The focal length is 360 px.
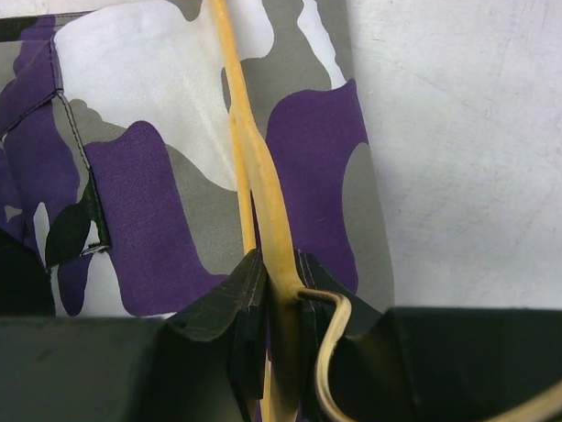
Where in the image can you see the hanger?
(267, 200)

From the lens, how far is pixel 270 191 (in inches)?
4.64

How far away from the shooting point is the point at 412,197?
23.3cm

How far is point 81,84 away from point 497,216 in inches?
9.59

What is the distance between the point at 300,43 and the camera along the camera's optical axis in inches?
7.17

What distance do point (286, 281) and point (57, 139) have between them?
130 millimetres

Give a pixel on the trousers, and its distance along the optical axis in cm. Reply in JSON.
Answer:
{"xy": [148, 200], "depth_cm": 15.9}

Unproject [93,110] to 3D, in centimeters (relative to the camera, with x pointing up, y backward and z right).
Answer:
(4.5, -15.9, -8.3)

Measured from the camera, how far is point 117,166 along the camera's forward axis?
158 millimetres

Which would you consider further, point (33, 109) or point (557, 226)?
point (557, 226)

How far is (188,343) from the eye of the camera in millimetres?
39

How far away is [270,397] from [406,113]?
0.19 m

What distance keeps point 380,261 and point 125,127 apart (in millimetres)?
135

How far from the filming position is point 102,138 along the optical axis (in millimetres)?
158

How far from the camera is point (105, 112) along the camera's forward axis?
15.9 centimetres

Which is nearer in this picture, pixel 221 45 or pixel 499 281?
pixel 221 45

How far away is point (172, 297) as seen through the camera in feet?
0.52

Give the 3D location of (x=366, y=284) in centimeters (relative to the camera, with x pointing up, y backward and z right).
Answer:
(-3.6, -17.6, 4.2)
